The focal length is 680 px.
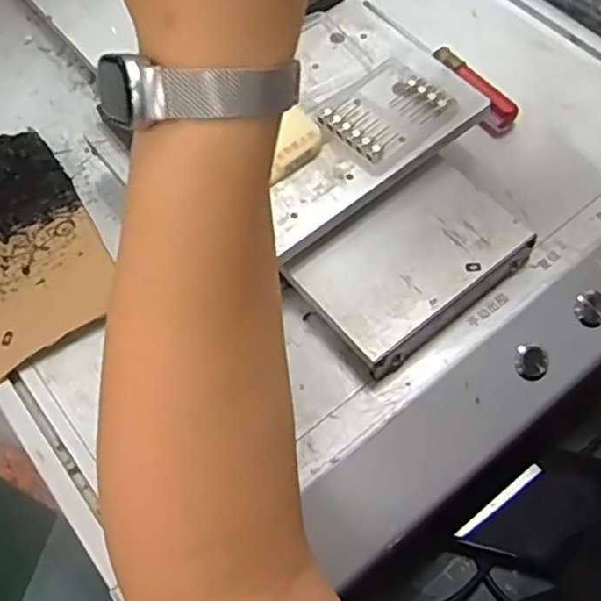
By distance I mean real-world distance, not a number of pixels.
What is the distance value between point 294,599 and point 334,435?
0.103 m

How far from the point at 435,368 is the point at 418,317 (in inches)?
1.24

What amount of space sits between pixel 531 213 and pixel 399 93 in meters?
0.107

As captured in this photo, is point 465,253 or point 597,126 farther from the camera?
point 597,126

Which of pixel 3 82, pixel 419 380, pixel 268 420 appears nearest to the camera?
pixel 268 420

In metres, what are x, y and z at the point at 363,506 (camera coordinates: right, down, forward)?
(0.032, 0.106, 0.348)

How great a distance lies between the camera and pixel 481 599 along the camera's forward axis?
44.7 centimetres

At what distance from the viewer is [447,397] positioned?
0.364 meters

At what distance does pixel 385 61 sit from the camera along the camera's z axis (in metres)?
0.422

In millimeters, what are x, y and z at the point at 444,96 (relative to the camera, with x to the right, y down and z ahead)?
(84, -120, 398)

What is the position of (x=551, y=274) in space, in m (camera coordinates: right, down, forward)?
(0.144, -0.015, 0.388)

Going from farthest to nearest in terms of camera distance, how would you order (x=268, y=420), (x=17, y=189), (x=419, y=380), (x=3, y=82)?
(x=3, y=82) > (x=17, y=189) > (x=419, y=380) > (x=268, y=420)

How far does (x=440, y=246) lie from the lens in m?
0.378

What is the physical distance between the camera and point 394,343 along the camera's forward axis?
0.354 meters

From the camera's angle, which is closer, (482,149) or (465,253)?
(465,253)

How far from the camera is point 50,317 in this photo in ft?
1.288

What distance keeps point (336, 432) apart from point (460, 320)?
94mm

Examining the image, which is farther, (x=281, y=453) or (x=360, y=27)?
(x=360, y=27)

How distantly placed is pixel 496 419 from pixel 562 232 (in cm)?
12.0

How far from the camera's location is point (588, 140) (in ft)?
1.427

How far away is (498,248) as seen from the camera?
0.376 m

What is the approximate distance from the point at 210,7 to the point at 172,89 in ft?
0.081

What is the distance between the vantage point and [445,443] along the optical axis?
35.9 centimetres
